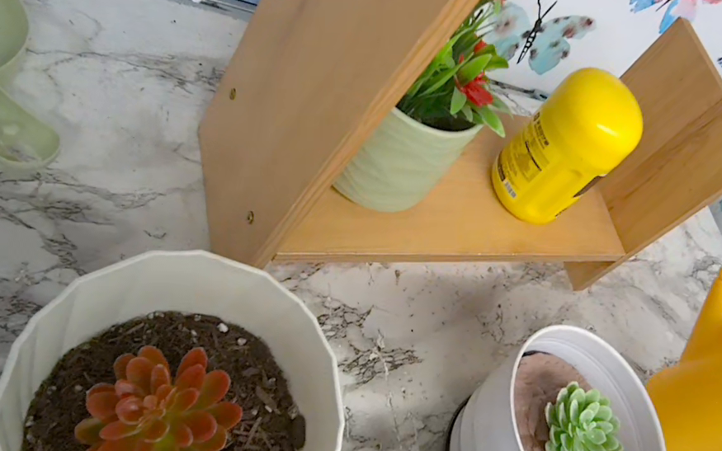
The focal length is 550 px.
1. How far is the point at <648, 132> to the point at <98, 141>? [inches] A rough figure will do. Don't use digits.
eighteen inches
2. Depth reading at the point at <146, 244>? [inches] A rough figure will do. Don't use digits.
sixteen inches
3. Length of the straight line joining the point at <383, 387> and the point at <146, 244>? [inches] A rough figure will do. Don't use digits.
eight inches
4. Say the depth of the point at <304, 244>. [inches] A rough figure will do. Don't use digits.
fifteen inches
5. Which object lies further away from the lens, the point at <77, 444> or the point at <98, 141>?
the point at <98, 141>
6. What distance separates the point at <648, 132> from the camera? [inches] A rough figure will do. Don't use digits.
twenty inches
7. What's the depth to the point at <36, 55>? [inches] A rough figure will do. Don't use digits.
eighteen inches
